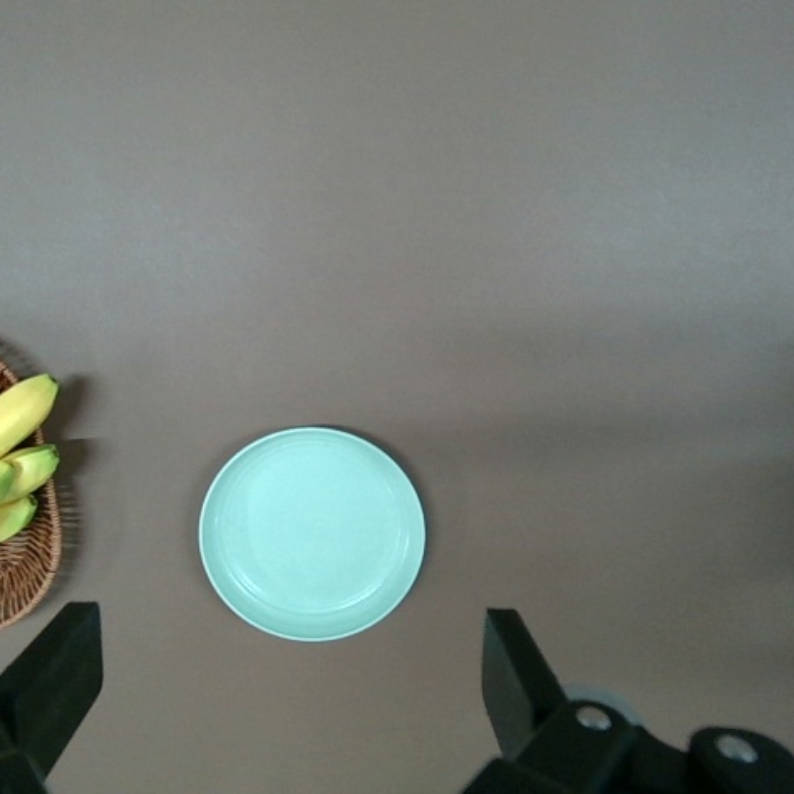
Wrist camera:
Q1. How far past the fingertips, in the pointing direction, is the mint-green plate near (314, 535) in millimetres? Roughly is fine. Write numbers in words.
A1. four hundred eighteen millimetres

